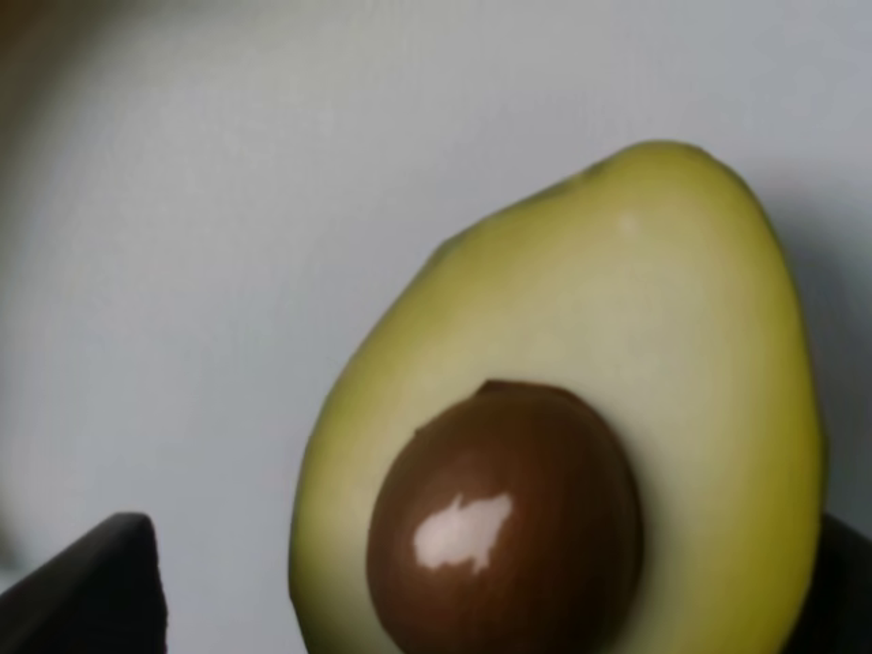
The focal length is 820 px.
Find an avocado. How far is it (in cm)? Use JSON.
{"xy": [564, 453], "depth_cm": 9.3}
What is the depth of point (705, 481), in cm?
9.5
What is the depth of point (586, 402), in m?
0.10
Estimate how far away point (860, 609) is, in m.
0.10
